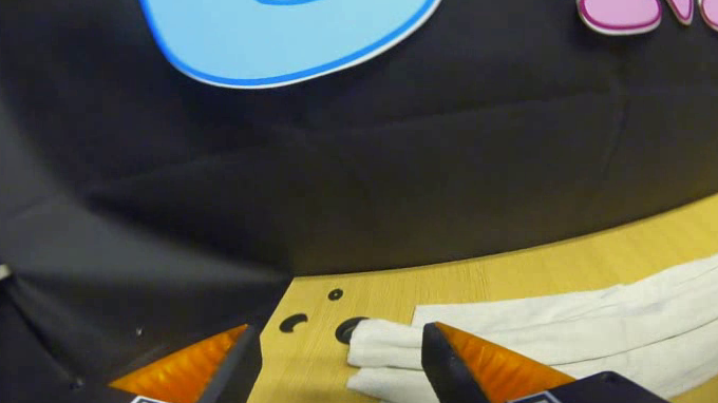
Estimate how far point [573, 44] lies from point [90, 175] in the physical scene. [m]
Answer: 0.620 m
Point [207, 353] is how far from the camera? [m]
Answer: 0.111 m
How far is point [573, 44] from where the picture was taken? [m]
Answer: 0.234 m
